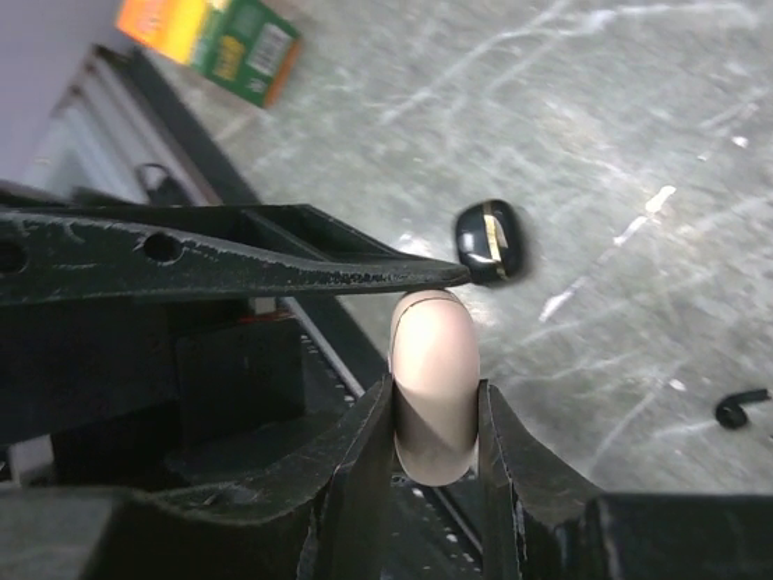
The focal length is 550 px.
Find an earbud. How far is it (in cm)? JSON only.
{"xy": [730, 414], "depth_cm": 29.5}
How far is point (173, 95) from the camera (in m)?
0.526
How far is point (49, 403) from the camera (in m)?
0.148
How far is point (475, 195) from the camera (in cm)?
37.6
